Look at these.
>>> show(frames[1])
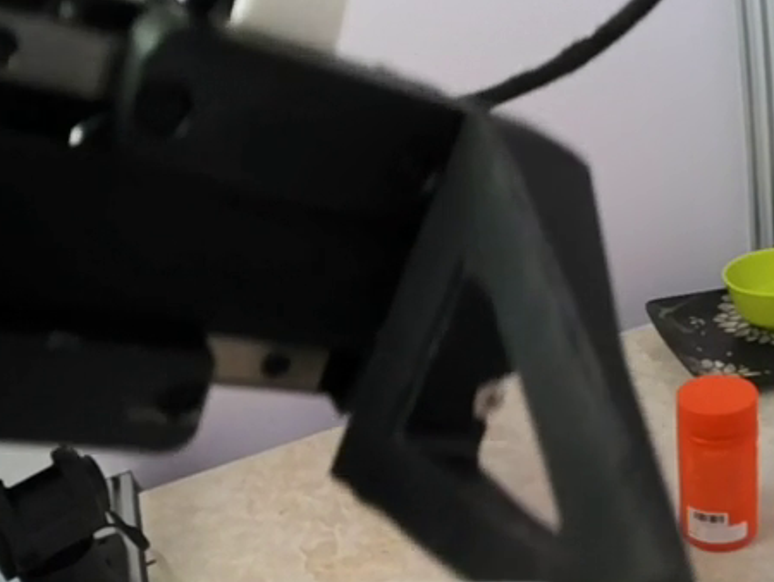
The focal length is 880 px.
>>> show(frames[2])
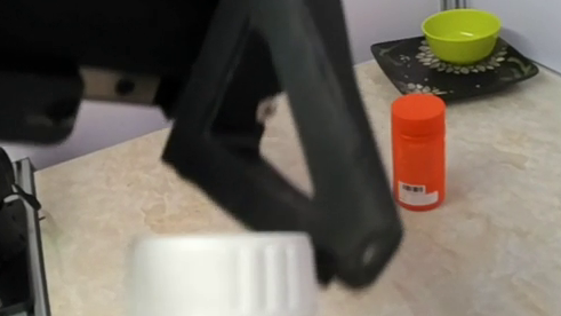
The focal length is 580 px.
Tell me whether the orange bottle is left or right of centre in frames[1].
Right
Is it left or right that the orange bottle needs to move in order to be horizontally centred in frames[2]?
Left
